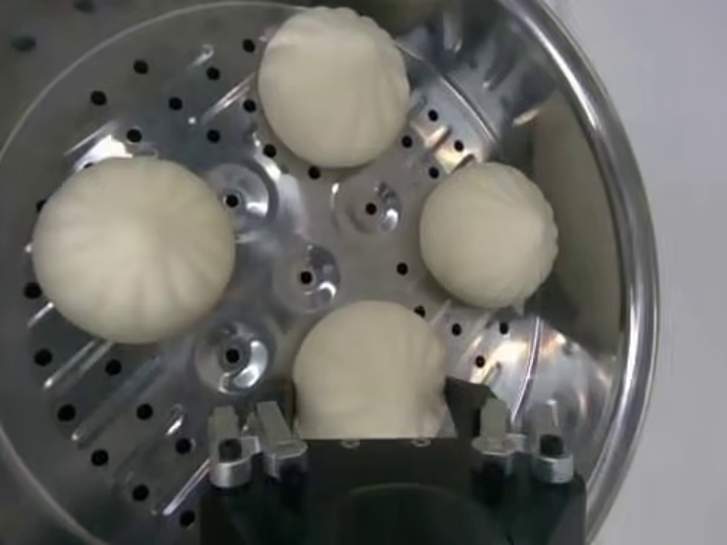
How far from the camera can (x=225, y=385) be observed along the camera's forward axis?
22.5cm

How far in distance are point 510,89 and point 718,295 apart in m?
0.259

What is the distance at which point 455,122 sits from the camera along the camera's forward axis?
0.904 feet

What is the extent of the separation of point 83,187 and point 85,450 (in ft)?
0.365

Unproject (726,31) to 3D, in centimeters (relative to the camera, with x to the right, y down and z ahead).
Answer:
(28.0, -18.6, 38.3)

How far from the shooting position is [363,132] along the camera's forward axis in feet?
0.771

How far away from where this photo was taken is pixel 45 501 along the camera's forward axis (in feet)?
0.629

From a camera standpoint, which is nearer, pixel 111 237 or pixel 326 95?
pixel 111 237

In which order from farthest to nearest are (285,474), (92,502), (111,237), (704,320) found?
(704,320) → (92,502) → (111,237) → (285,474)

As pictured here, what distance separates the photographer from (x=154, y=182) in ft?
0.615

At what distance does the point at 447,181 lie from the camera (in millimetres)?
250

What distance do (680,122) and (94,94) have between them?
0.431 m

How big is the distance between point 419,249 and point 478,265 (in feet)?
0.126

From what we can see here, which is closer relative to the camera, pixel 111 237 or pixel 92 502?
pixel 111 237

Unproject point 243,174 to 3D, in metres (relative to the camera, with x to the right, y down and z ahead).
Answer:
(-0.060, -0.049, 0.242)

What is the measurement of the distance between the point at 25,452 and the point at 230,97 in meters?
0.184

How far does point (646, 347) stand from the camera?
22.4 cm

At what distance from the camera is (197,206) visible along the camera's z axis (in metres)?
0.195

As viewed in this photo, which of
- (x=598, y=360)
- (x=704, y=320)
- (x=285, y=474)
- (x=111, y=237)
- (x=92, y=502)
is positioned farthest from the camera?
(x=704, y=320)

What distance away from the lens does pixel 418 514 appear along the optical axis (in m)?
0.127

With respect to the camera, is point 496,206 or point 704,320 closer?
point 496,206

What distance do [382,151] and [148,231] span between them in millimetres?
124

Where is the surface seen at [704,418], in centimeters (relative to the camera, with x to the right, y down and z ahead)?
(25.9, 11.1, 37.1)
